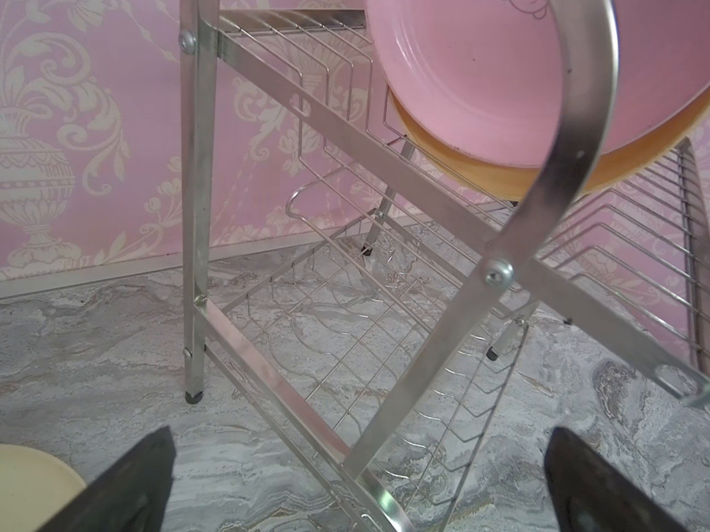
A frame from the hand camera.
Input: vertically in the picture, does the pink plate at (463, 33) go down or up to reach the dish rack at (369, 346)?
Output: down
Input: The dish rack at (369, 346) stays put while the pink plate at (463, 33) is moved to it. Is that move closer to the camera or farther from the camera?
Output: farther
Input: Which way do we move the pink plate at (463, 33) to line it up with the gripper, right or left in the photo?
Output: left
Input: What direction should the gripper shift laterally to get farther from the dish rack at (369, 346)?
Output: left
